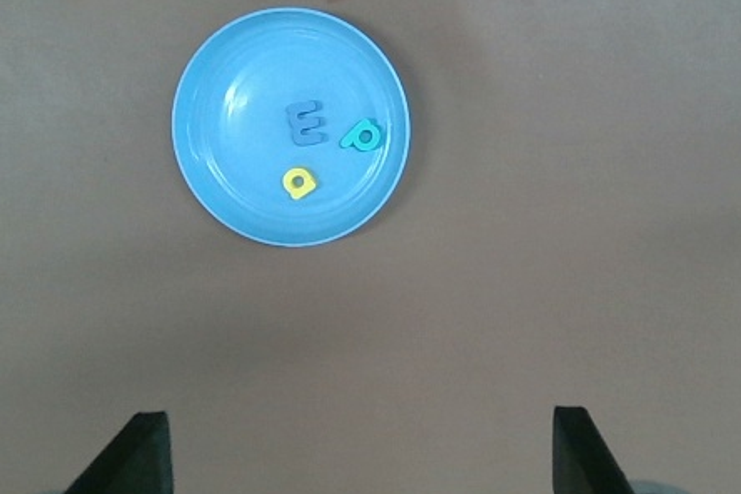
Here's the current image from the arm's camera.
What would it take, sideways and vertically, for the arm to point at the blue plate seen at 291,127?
Move 8.9 cm to the left and 7.0 cm up to align with the blue plate seen at 291,127.

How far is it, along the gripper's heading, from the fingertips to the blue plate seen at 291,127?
About 39.9 cm, forward only.

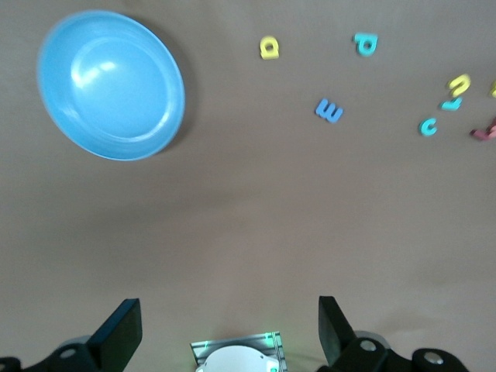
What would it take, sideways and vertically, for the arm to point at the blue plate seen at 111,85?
Move 19.2 cm to the left and 18.8 cm up to align with the blue plate seen at 111,85.

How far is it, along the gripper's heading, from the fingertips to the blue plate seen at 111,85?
About 28.6 cm, forward only.

